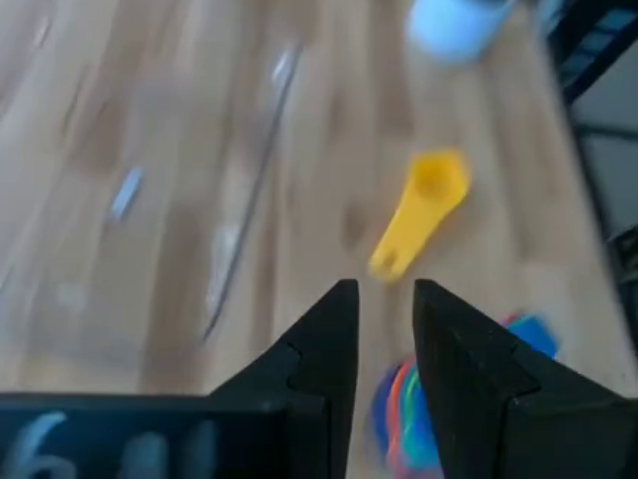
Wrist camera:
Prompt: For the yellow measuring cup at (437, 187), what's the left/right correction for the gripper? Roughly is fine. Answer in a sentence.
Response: It comes to 0.07 m to the right.

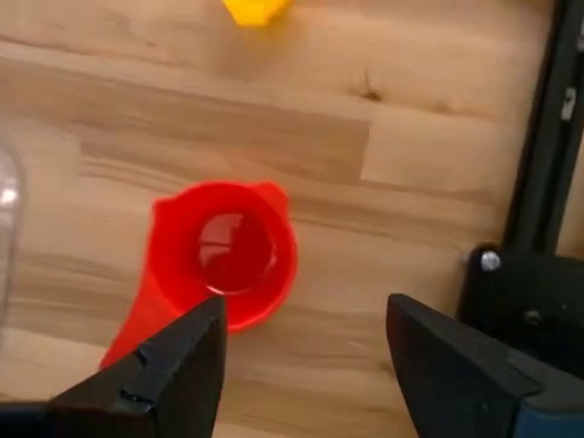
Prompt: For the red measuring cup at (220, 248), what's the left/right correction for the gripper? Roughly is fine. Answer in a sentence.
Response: It comes to 0.04 m to the left.

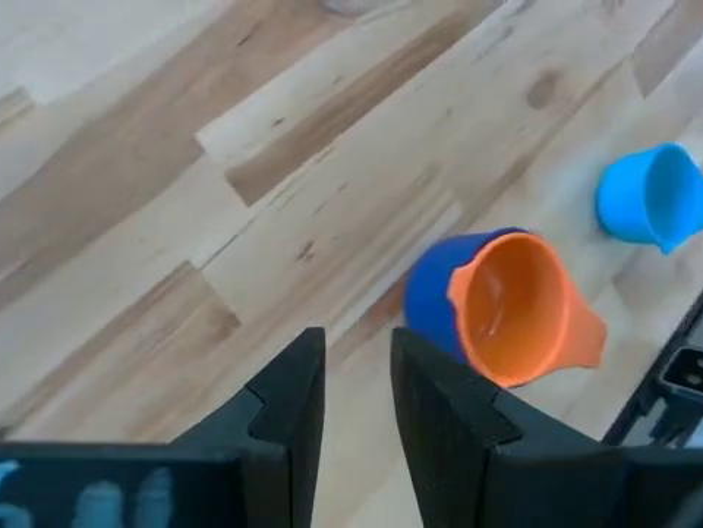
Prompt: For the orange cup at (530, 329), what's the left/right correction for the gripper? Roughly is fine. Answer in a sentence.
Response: It comes to 0.11 m to the right.

